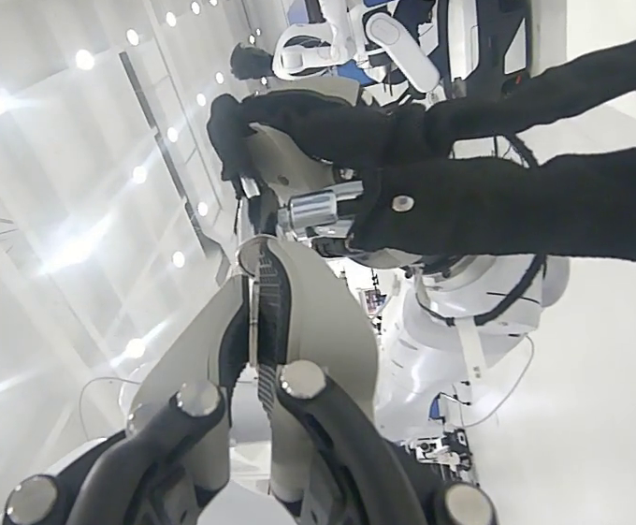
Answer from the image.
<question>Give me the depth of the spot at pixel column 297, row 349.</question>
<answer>About 0.102 m from the camera.</answer>
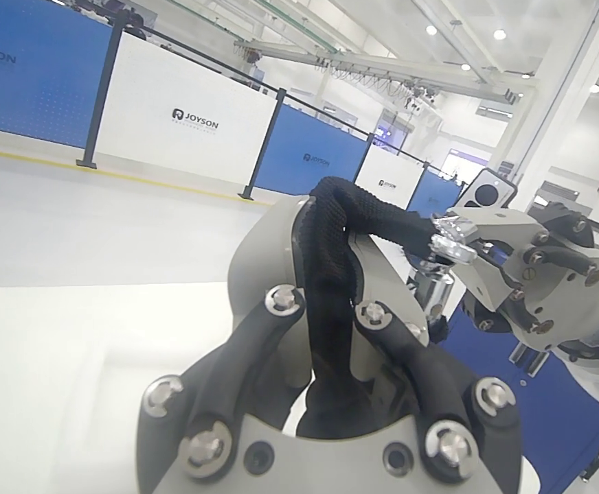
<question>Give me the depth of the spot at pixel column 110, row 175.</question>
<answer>About 2.760 m from the camera.</answer>
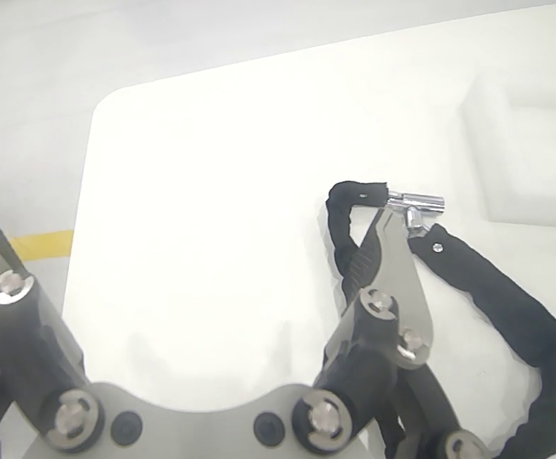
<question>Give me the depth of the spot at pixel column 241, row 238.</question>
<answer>About 0.341 m from the camera.</answer>
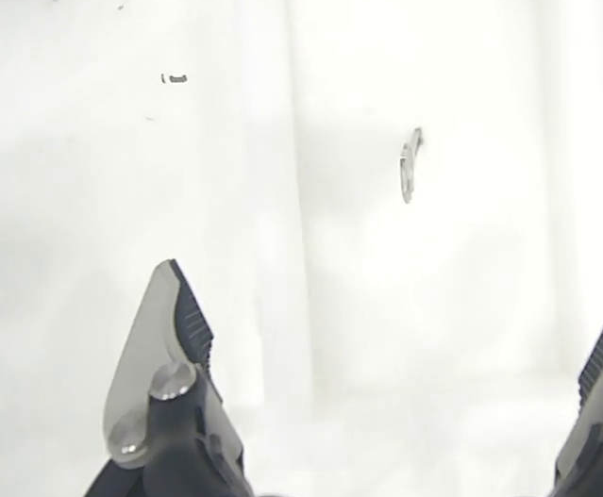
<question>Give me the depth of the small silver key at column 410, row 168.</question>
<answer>About 0.209 m from the camera.</answer>
